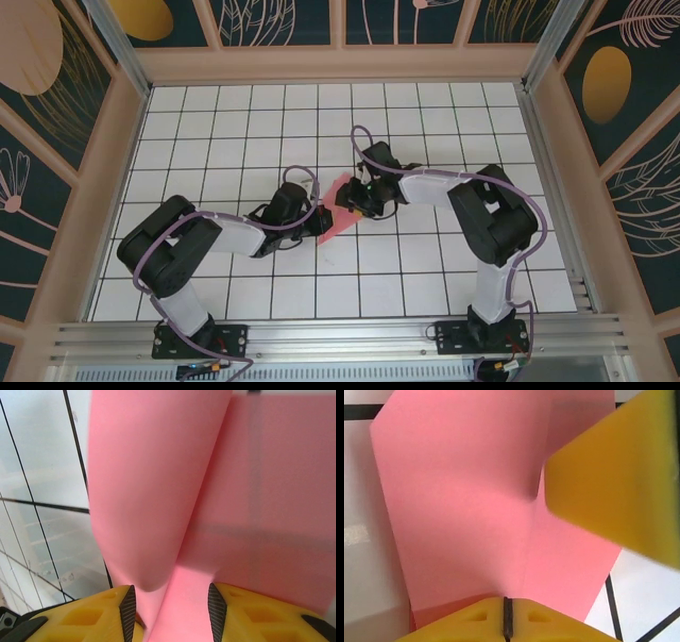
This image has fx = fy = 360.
* **shift to point the fingers at the pink paper sheet at (477, 466) (inches; positive means left and up):** [0.3, 1.3]
* **gripper approach offset of the pink paper sheet at (477, 466) (inches):** 0.8
